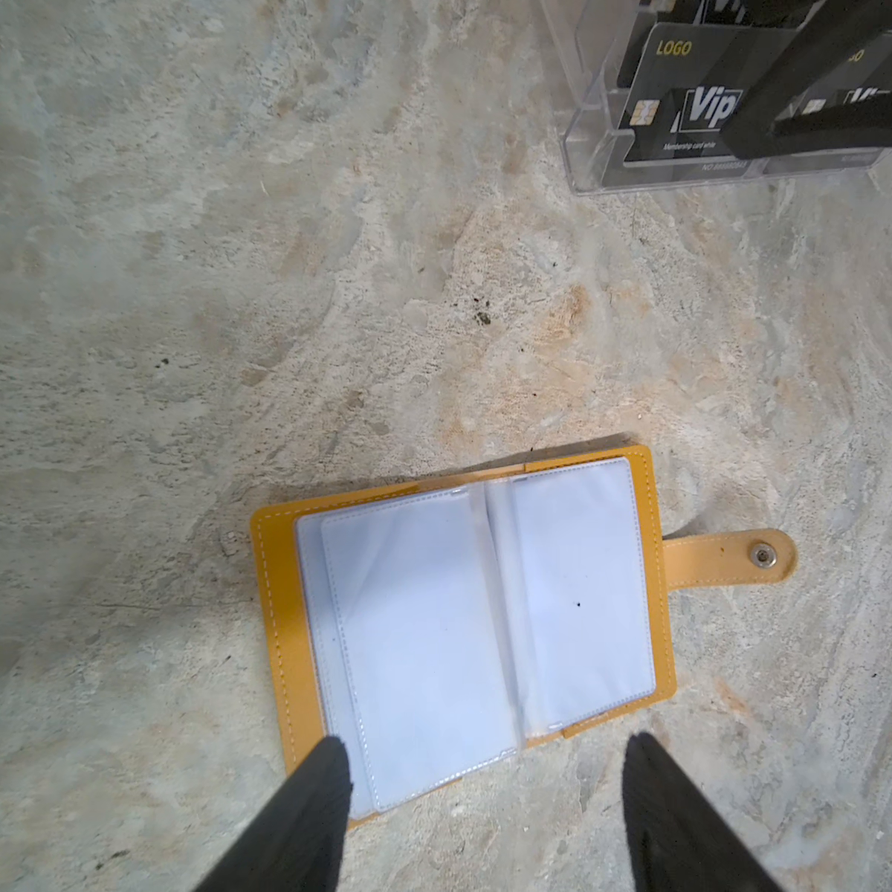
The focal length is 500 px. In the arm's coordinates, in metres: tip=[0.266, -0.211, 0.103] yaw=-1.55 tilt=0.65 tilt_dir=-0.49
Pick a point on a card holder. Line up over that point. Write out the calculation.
Card holder: at (467, 609)
Spot straight below the gripper: (405, 644)
Gap right in the picture ≈ 0.022 m
Gap up in the picture ≈ 0.010 m
Picture right, in the arm's axes = (cos(yaw), sin(yaw)) = (cos(-1.55), sin(-1.55)) = (0.021, -1.000)
Picture up, in the arm's axes = (-sin(yaw), cos(yaw)) = (1.000, 0.021)
Move = gap right · picture right + gap up · picture up = 0.022 · (0.021, -1.000) + 0.010 · (1.000, 0.021) = (0.010, -0.022) m
New position = tip + move = (0.266, -0.211) + (0.010, -0.022) = (0.276, -0.233) m
Length of the move = √(0.010² + (-0.022)²) = 0.024 m
Lined up already (within 0.02 m)? 0.024 ≥ 0.02, so no
